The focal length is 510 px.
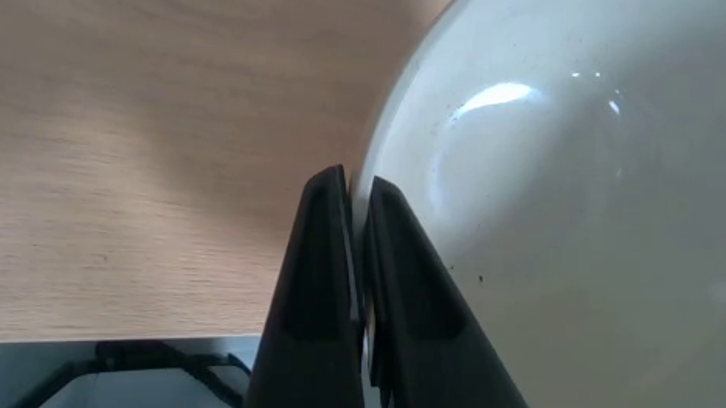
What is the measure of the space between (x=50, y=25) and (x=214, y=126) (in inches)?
2.02

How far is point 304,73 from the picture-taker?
0.579 feet

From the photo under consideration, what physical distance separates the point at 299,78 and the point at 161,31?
0.159 ft

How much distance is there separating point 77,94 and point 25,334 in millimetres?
64

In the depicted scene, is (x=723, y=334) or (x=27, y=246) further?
(x=723, y=334)

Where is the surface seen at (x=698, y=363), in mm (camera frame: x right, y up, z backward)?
(114, -55, -183)

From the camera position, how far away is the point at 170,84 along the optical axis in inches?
5.78

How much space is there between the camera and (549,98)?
0.605 feet

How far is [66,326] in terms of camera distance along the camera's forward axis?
126 millimetres

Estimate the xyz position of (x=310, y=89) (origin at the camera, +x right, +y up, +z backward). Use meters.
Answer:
(-0.019, 0.040, -0.178)

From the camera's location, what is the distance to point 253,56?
0.165m

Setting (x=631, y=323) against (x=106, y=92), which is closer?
(x=106, y=92)

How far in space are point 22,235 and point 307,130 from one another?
93 millimetres

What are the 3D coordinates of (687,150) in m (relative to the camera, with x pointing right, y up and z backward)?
(0.113, 0.019, -0.188)

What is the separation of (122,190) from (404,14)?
5.22 inches

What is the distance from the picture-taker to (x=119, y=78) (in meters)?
0.138

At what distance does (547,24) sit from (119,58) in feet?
0.420

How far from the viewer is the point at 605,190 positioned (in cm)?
19.6

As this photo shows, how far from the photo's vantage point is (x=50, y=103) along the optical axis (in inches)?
4.97

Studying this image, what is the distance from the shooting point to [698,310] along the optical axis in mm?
188

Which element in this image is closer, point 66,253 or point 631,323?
point 66,253
